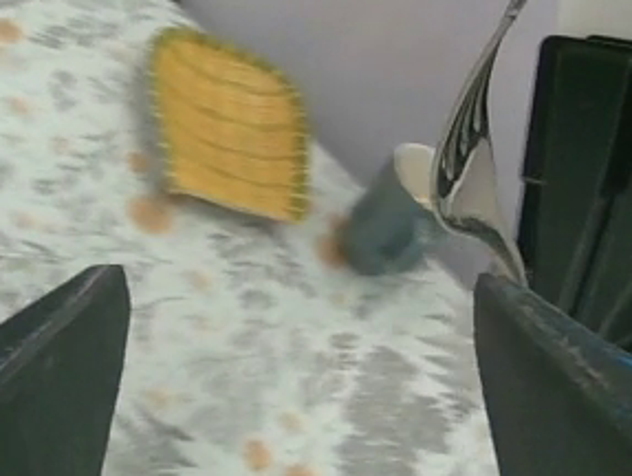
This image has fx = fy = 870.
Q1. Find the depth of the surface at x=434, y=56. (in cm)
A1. I'd say 84 centimetres.

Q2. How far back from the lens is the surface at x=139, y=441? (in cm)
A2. That's 57 centimetres.

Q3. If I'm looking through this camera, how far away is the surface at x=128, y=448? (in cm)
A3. Estimated at 57 centimetres.

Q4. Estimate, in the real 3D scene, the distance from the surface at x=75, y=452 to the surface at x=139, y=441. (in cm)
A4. 47 centimetres or so.

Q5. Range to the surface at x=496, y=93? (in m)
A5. I'd estimate 0.83 metres.

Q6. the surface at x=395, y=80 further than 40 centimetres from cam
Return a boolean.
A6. True

